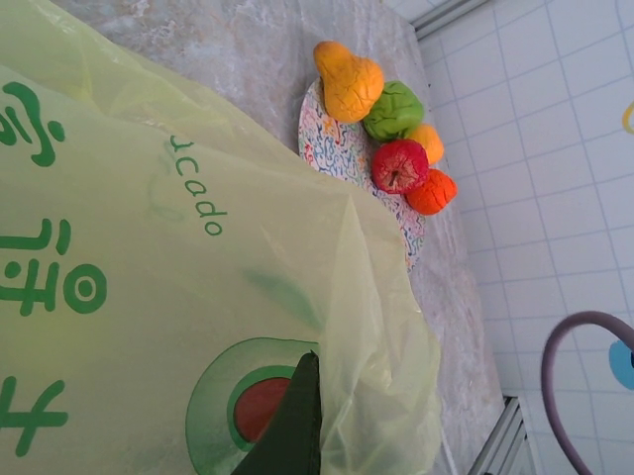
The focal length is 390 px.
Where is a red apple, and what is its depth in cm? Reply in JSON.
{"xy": [399, 165], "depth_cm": 43.2}
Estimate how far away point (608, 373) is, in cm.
63.3
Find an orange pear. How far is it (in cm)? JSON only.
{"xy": [349, 84], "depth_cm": 38.0}
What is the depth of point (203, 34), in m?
0.319
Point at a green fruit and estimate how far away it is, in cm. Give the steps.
Location: (394, 109)
Endpoints: (379, 141), (411, 90)
Size in the image = √((411 − 379)² + (141 − 90)²) = 60 px
Physical size ≈ 6.7 cm
Depth = focal length × physical size ÷ size in the image = 390 × 6.7 ÷ 60 = 43.5 cm
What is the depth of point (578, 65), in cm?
60.7
